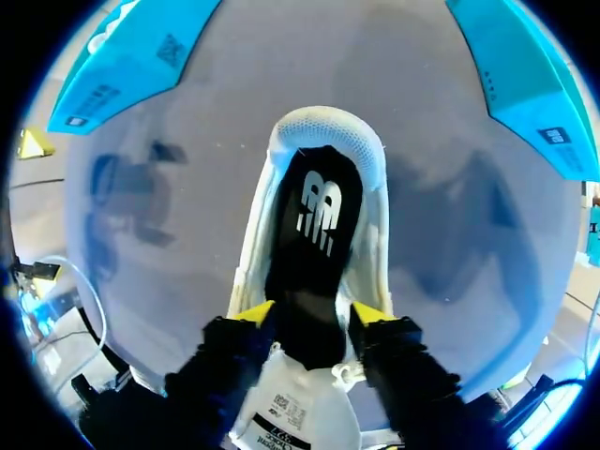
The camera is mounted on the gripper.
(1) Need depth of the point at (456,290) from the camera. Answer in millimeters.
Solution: 190 mm
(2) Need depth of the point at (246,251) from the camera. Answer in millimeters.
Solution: 106 mm
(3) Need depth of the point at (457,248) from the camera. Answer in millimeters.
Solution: 181 mm
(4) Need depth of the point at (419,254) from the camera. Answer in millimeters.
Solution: 184 mm
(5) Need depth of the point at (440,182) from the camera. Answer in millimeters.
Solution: 169 mm
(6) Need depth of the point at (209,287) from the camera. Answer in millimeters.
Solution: 202 mm
